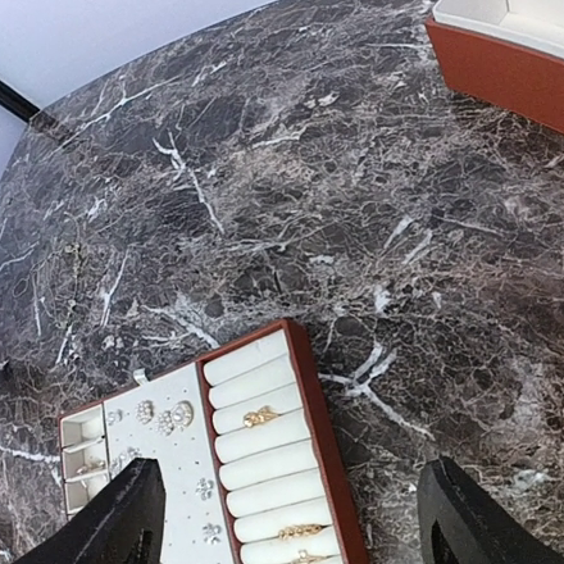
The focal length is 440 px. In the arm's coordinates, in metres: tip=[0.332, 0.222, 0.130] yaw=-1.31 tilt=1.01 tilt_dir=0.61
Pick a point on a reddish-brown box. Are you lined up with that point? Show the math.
Reddish-brown box: at (532, 73)
Going straight down, the gripper lands at: (411, 470)
Gap right in the image ≈ 0.102 m
Gap up in the image ≈ 0.176 m
Image right, in the arm's axes = (cos(yaw), sin(yaw)) = (cos(-1.31), sin(-1.31)) = (0.258, -0.966)
Image up, in the arm's axes = (-sin(yaw), cos(yaw)) = (0.966, 0.258)
Move = gap right * image right + gap up * image up = 0.102 * (0.258, -0.966) + 0.176 * (0.966, 0.258) = (0.196, -0.053) m
Target = tip + move = (0.332, 0.222) + (0.196, -0.053) = (0.528, 0.169) m
Distance to move = sqrt(0.196^2 + (-0.053)^2) = 0.203 m
Lined up (within 0.02 m)? 0.203 >= 0.02, so no
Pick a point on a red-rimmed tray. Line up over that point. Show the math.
Red-rimmed tray: at (323, 439)
Going straight down, the gripper lands at: (411, 470)
Gap right in the image ≈ -0.039 m
Gap up in the image ≈ 0.019 m
Image right, in the arm's axes = (cos(yaw), sin(yaw)) = (cos(-1.31), sin(-1.31)) = (0.258, -0.966)
Image up, in the arm's axes = (-sin(yaw), cos(yaw)) = (0.966, 0.258)
Move = gap right * image right + gap up * image up = -0.039 * (0.258, -0.966) + 0.019 * (0.966, 0.258) = (0.008, 0.043) m
Target = tip + move = (0.332, 0.222) + (0.008, 0.043) = (0.340, 0.265) m
Distance to move = sqrt(0.008^2 + 0.043^2) = 0.044 m
Lined up already (within 0.02 m)? 0.044 >= 0.02, so no
